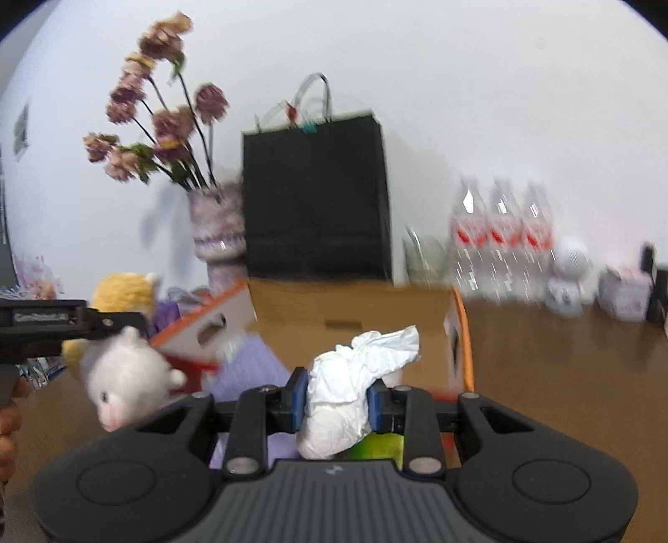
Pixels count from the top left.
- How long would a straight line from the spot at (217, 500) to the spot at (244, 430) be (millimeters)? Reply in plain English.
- The spot at (217, 500) and the spot at (244, 430) are 26 millimeters apart.
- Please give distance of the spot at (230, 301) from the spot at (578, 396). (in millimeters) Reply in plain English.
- The distance of the spot at (230, 301) from the spot at (578, 396) is about 495 millimeters.
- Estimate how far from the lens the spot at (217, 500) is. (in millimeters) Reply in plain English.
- In camera coordinates, the spot at (217, 500) has a depth of 44 millimeters.
